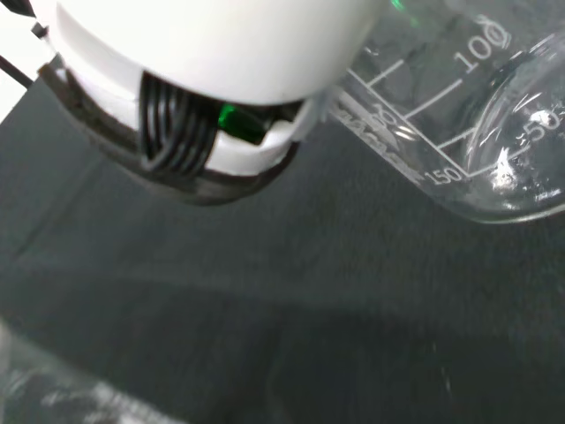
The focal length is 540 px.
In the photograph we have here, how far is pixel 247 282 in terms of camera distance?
0.239m

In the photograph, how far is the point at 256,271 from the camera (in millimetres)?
241

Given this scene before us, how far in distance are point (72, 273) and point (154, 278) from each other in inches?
2.95

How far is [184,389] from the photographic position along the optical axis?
22.1cm

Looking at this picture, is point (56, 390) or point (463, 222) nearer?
point (463, 222)

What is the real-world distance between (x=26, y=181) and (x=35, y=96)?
0.170 meters

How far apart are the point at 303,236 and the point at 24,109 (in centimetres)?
45.0

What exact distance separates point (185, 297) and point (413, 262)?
112 mm

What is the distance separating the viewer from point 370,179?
0.777 feet

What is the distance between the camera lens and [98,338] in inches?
10.71

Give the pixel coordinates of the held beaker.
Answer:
(460,123)

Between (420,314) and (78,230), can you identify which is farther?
(78,230)

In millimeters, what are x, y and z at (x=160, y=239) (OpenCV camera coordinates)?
(-68, 15, 296)

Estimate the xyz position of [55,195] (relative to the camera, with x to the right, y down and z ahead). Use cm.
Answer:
(-17.0, -1.3, 40.1)

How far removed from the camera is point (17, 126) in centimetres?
54.7

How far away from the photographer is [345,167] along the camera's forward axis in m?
0.250

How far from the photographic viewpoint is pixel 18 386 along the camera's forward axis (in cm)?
28.4

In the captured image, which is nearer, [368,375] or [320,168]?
[368,375]
